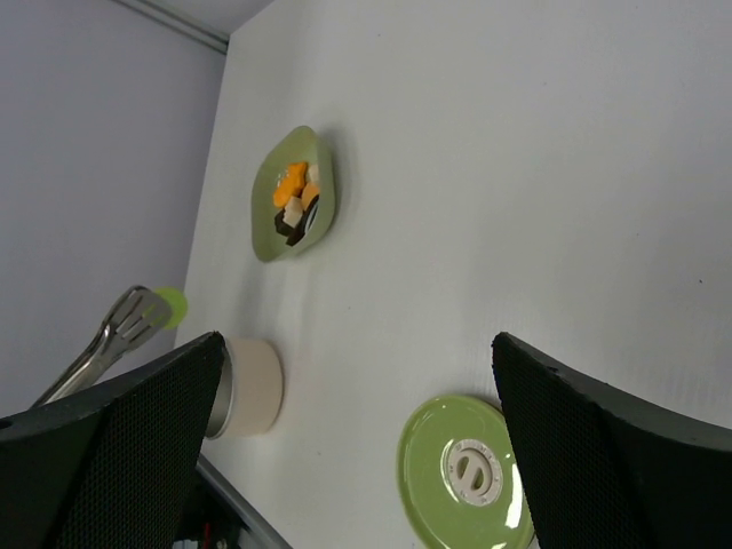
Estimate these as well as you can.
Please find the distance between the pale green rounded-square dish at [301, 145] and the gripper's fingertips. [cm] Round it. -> Distance is 42 centimetres.
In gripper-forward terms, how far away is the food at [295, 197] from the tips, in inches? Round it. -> About 13 inches.
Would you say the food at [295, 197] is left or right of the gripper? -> That's left.
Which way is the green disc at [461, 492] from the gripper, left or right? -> Going by the photo, right.
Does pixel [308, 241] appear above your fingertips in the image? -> Yes.
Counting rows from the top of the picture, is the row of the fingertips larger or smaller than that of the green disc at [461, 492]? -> The row number is smaller for the fingertips.
